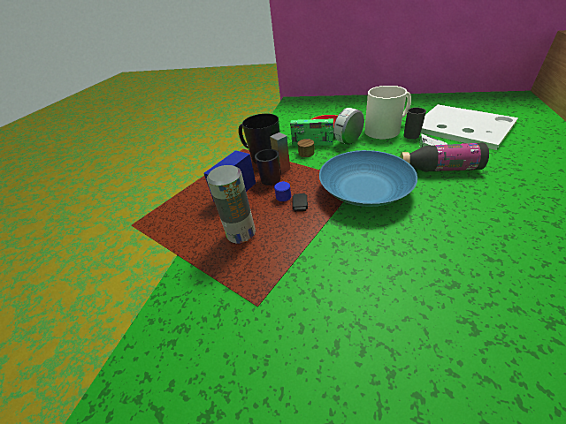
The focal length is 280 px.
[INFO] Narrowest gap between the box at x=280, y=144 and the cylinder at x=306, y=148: 5.6 centimeters
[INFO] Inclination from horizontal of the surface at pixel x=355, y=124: 90 deg
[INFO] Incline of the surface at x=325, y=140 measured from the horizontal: 90 deg
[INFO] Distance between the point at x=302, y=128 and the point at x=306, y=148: 6.8 centimeters
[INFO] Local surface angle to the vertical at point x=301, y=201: 88 deg
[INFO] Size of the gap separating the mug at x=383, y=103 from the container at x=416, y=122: 1.0 centimeters
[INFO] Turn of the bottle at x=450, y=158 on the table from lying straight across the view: 5 deg
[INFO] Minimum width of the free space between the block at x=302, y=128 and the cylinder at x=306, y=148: 2.0 centimeters
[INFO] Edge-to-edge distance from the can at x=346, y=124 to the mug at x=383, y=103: 1.6 centimeters
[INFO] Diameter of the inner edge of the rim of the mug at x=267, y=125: 8.4 centimeters
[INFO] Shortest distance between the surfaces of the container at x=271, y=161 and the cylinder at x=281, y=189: 3.4 centimeters
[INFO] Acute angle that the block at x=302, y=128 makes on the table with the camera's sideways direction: 11 deg
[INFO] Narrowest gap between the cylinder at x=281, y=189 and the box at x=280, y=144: 7.2 centimeters
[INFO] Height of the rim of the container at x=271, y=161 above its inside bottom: 6.1 centimeters
